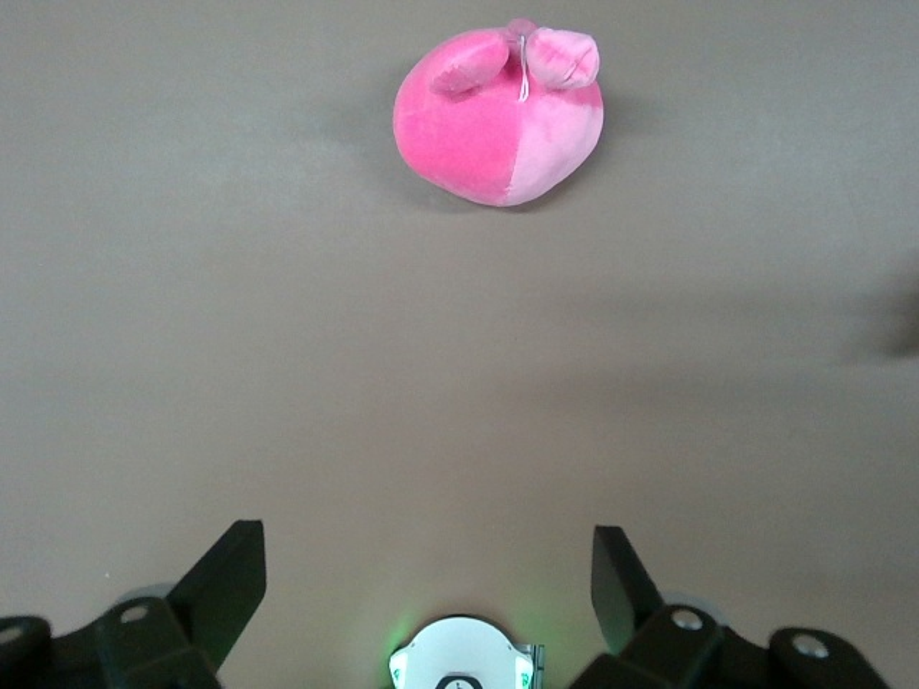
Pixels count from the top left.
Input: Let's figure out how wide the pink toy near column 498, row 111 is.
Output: 0.181 m
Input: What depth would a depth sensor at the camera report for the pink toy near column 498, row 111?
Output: 0.428 m
